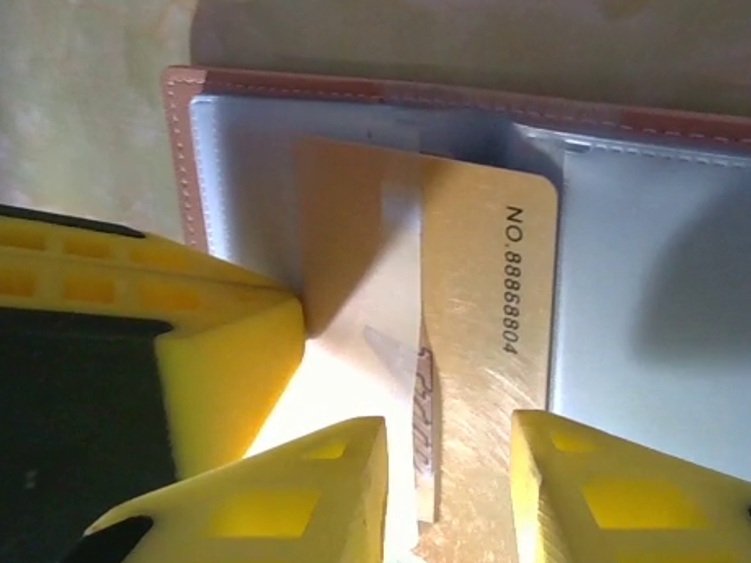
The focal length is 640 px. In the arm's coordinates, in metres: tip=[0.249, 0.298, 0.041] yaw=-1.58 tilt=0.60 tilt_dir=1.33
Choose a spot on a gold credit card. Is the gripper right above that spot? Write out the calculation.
Gold credit card: at (485, 294)
Where the gripper would land: (507, 383)
Offset right in the image ≈ -0.004 m
Offset up in the image ≈ 0.016 m
Image right, in the arm's axes = (cos(yaw), sin(yaw)) = (cos(-1.58), sin(-1.58)) = (-0.009, -1.000)
Image up, in the arm's axes = (-sin(yaw), cos(yaw)) = (1.000, -0.009)
Move = offset right · image right + offset up · image up = -0.004 · (-0.009, -1.000) + 0.016 · (1.000, -0.009) = (0.016, 0.004) m
Target = tip + move = (0.249, 0.298) + (0.016, 0.004) = (0.265, 0.302) m
Length of the move = √(0.016² + 0.004²) = 0.016 m
Lined up (within 0.02 m)? 0.016 < 0.02, so yes
